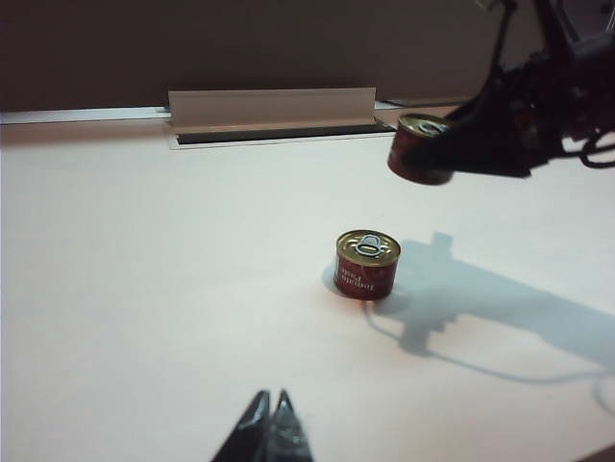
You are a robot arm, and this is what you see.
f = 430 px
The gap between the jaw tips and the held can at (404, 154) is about 25.5cm.
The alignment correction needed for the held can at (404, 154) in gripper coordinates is 7.2cm right and 2.6cm down.
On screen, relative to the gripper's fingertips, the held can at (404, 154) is higher.
